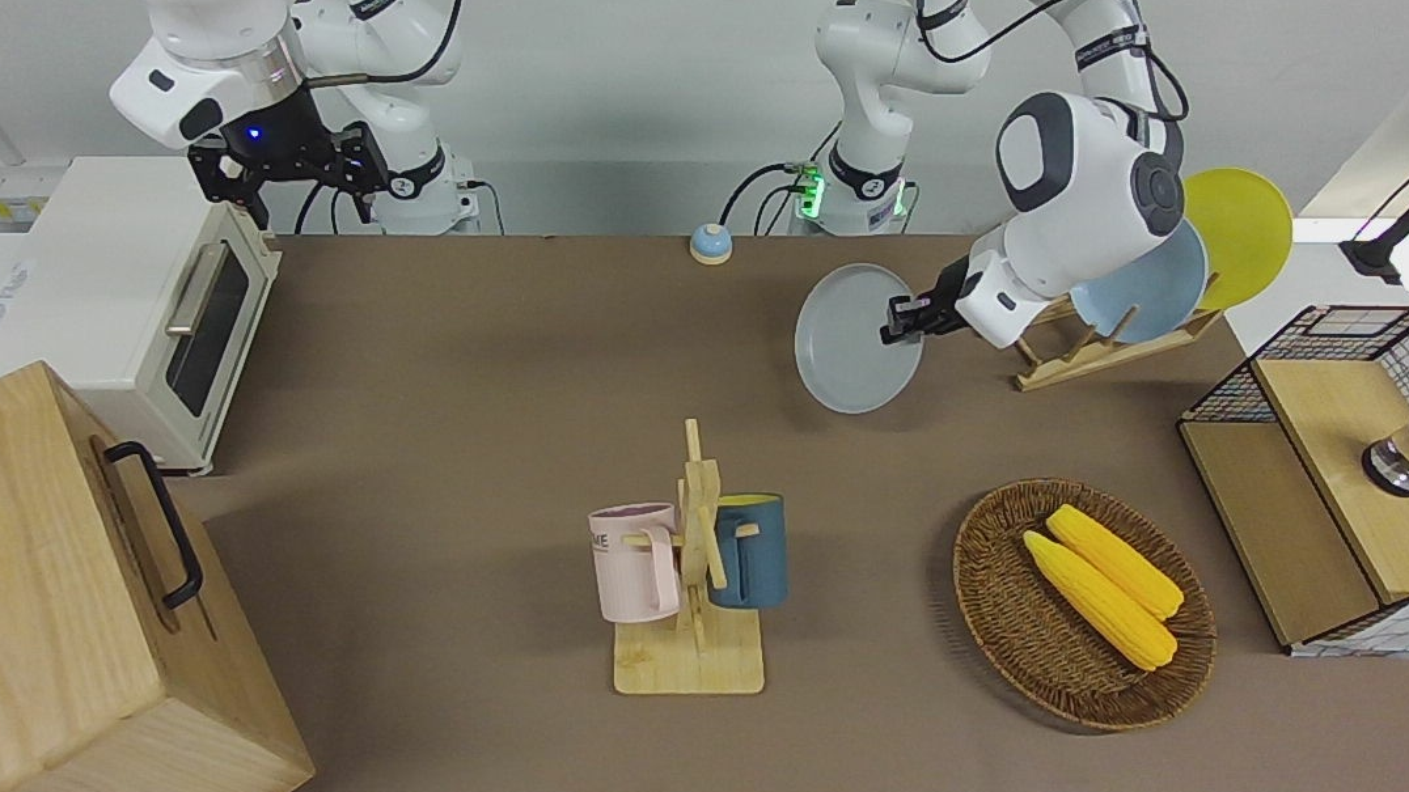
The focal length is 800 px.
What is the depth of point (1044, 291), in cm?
77.2
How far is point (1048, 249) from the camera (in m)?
0.736
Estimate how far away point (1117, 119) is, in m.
0.754
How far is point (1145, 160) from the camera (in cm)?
68.6
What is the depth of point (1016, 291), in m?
0.782
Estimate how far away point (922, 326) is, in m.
0.914
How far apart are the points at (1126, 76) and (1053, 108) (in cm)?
12.7
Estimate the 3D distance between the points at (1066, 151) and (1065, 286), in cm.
12.8
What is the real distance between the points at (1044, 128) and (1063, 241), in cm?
10.5
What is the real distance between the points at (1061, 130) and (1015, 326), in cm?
18.4
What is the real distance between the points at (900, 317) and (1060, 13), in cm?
34.2
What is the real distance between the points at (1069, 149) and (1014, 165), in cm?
4.8
